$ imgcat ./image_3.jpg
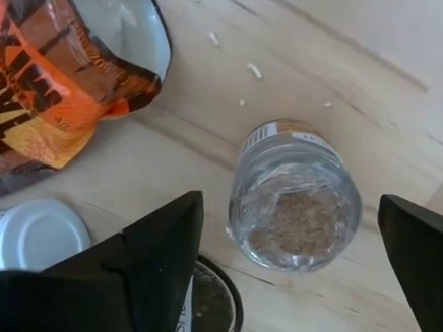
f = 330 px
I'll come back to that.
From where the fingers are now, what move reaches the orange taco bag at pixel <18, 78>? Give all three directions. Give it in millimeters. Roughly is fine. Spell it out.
left one hundred three millimetres, up thirty-eight millimetres, forward twenty-nine millimetres
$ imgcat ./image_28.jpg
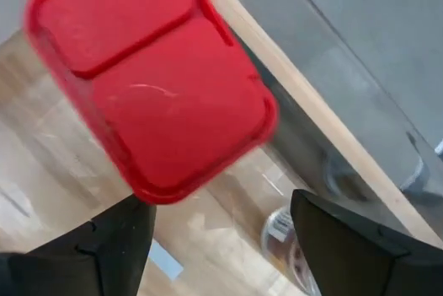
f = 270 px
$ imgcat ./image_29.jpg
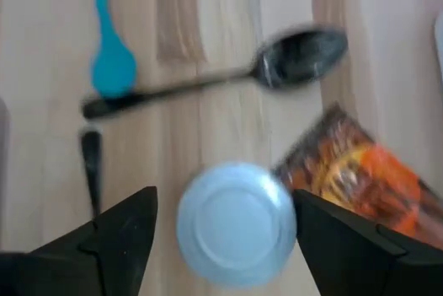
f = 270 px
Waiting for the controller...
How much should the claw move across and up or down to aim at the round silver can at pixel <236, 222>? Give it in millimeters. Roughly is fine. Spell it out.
right two millimetres, down one millimetre
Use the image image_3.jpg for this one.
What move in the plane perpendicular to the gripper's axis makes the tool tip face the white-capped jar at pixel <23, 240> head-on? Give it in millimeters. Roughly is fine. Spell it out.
left one hundred millimetres, down eighteen millimetres
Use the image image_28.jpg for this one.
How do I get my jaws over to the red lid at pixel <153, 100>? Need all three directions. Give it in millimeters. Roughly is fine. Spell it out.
left twenty-three millimetres, up forty-four millimetres, back twenty-four millimetres
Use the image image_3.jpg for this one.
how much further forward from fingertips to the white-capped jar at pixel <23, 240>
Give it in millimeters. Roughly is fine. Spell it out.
seven millimetres
